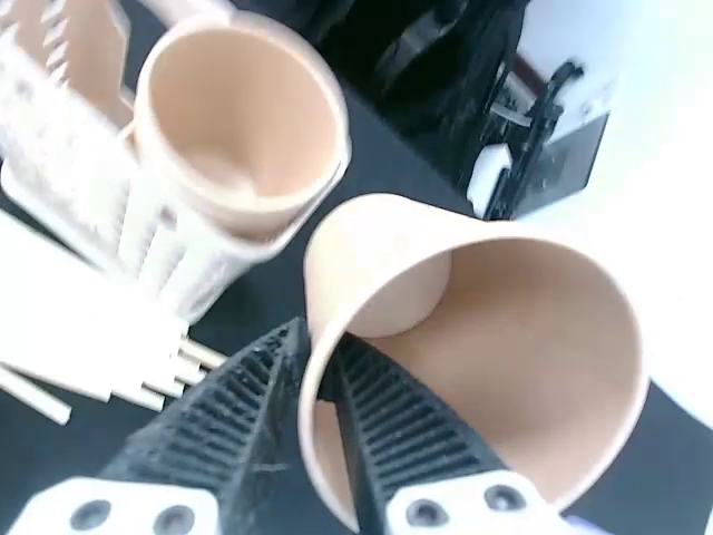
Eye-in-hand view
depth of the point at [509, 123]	0.98 m
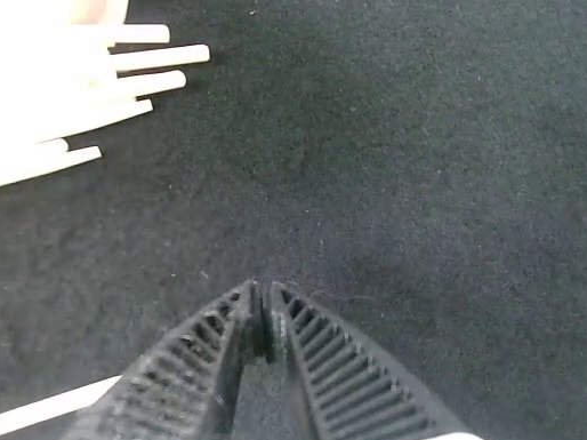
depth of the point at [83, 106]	0.19 m
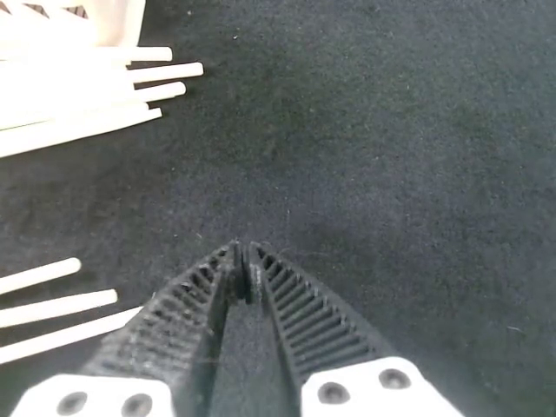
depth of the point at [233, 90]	0.20 m
